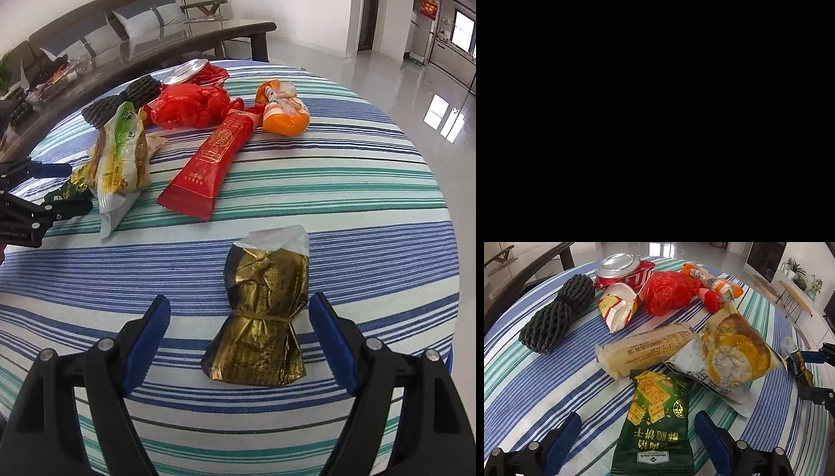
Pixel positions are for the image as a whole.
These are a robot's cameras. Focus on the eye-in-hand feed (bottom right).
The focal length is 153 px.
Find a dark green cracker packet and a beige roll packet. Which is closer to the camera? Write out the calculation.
Dark green cracker packet: pixel (656, 426), depth ≈ 9.9 cm
Beige roll packet: pixel (643, 351), depth ≈ 12.6 cm
Depths: 9.9 < 12.6
Answer: dark green cracker packet
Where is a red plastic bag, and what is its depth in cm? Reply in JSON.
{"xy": [669, 294], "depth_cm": 14.1}
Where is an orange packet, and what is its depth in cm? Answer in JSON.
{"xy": [713, 281], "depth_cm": 18.2}
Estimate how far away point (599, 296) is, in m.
0.20
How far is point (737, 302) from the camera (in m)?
0.21
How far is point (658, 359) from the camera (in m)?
0.13
